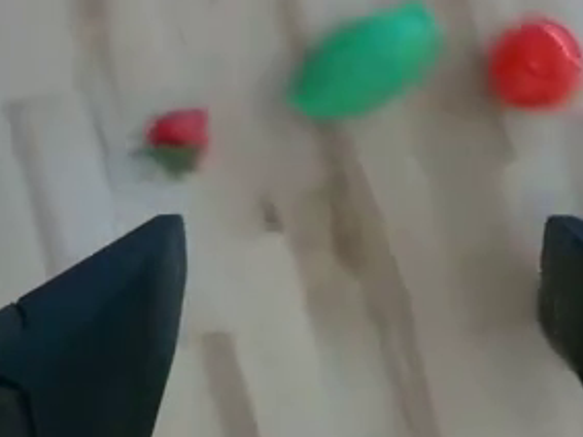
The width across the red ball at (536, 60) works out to 2.1 inches.
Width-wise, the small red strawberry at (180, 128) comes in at 1.3 inches.
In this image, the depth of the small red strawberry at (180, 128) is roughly 14.0 inches.
